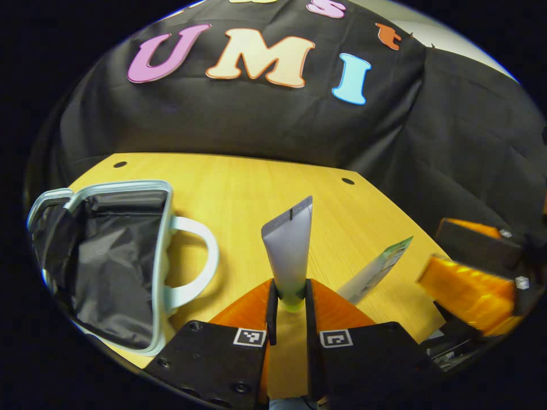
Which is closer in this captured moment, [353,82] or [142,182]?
[142,182]

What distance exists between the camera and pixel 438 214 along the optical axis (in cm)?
63.3

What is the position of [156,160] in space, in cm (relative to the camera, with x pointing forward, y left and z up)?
(50.7, 39.9, 16.7)

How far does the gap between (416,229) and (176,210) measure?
2.047 feet

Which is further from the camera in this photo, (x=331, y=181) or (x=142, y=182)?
(x=331, y=181)

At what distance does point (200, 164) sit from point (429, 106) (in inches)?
43.52

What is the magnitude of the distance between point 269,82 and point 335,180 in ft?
1.519

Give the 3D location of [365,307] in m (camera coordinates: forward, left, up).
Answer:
(0.197, -0.127, -0.168)

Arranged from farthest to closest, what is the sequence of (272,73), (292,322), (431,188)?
1. (431,188)
2. (272,73)
3. (292,322)

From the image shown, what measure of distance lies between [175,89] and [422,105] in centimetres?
111.1

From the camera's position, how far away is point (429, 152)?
615 millimetres

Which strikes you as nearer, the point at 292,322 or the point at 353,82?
the point at 292,322

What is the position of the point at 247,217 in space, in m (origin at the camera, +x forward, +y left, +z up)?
(0.348, 0.051, -0.027)

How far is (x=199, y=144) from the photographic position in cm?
59.0

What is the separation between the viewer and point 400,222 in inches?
17.21

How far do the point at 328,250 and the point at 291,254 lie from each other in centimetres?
23.0

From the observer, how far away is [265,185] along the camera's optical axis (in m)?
0.480

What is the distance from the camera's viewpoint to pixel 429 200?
2.199 feet

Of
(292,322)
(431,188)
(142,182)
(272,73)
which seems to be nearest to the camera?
(292,322)

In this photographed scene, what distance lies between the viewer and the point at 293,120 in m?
0.600

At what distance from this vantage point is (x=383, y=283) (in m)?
0.240

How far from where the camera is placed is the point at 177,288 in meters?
0.156

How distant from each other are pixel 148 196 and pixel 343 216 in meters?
0.413
